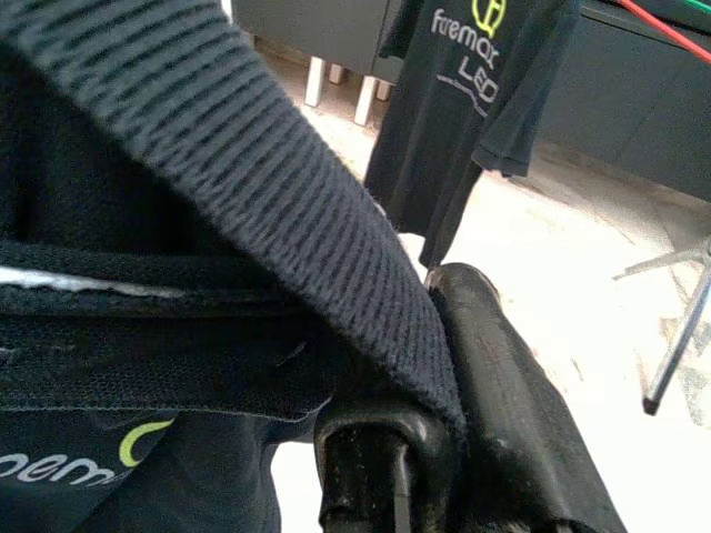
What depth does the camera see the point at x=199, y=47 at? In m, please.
about 0.055 m

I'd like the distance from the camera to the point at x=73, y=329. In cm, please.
about 6.5 cm

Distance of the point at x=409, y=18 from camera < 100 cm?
yes

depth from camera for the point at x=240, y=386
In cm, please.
about 8.4 cm

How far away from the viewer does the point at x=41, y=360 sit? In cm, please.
about 6.6 cm

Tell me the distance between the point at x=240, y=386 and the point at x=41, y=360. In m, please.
about 0.032 m

